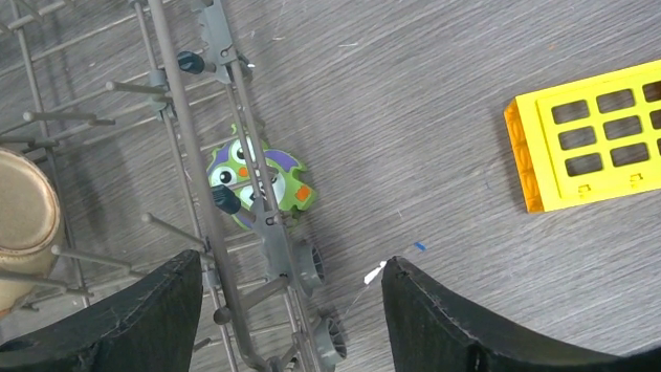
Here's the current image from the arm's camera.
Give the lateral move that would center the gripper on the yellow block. 17.2cm right
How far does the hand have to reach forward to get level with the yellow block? 9.5cm
